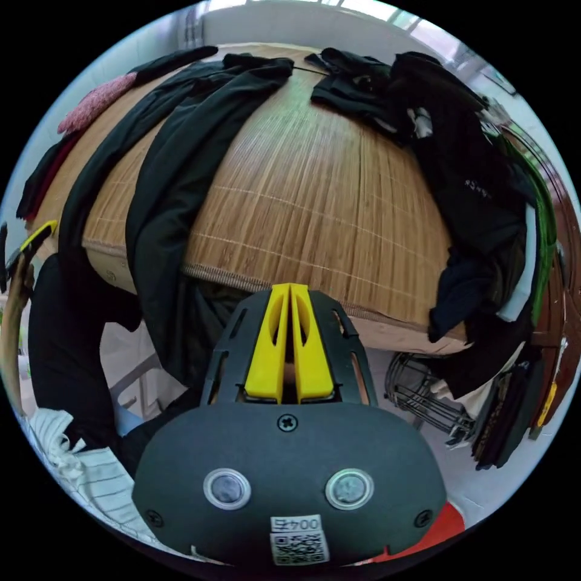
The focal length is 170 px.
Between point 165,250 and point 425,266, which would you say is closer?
point 165,250

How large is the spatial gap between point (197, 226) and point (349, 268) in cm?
18.4

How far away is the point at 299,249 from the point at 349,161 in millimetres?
187

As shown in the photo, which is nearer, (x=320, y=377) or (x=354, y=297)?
(x=320, y=377)

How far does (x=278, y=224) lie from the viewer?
0.183 meters

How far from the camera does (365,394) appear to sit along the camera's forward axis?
59 mm

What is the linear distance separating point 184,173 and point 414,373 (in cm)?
124.3

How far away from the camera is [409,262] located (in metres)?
0.210

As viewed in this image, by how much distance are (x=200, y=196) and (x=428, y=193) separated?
1.380 feet

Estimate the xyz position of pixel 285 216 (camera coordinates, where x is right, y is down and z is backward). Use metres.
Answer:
(-0.007, -0.091, -0.186)

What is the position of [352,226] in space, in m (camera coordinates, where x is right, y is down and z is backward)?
(0.079, -0.088, -0.200)

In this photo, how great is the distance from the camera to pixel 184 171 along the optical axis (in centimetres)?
15.0

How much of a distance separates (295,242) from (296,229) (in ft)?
0.056

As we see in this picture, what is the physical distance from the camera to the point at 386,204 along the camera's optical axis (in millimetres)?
216

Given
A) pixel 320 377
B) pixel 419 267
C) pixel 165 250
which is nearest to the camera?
pixel 320 377

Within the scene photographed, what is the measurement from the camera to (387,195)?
0.718 ft

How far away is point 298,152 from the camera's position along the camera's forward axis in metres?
0.200

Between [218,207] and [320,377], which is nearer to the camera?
[320,377]

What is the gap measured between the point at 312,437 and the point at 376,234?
234 millimetres

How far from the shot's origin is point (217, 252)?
0.169 m

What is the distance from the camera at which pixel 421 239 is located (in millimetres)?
222

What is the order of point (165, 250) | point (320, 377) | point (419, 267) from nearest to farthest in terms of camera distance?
point (320, 377) < point (165, 250) < point (419, 267)

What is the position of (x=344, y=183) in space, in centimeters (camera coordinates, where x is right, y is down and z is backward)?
(7.7, -16.0, -20.6)
